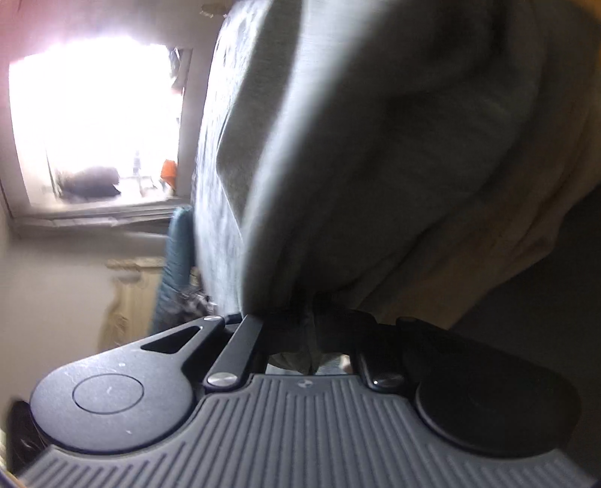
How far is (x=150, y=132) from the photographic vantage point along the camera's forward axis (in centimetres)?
230.2

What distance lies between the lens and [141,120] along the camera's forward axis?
7.114ft

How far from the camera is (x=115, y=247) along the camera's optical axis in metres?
2.172

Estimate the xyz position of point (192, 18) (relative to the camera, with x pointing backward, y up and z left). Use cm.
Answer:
(-141.0, 153.6, 81.3)

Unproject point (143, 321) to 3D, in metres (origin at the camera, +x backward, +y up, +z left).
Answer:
(-1.811, -0.659, 1.263)

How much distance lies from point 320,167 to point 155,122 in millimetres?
2802

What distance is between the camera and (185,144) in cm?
217.3

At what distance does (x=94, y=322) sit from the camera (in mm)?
1765

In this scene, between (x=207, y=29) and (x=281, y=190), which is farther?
(x=207, y=29)

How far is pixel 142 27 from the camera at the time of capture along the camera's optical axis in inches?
52.49

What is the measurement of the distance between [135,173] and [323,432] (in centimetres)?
322.4

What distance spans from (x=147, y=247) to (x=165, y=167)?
82.4cm

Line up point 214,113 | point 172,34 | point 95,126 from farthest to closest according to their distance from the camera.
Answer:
point 95,126 > point 172,34 > point 214,113

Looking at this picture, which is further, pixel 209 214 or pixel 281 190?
pixel 209 214

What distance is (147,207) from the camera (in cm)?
238.8

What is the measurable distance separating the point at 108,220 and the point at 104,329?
3.341ft

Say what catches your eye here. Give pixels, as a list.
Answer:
- bright window [98,124]
- garment [375,149]

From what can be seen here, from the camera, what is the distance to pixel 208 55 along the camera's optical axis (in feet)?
5.420
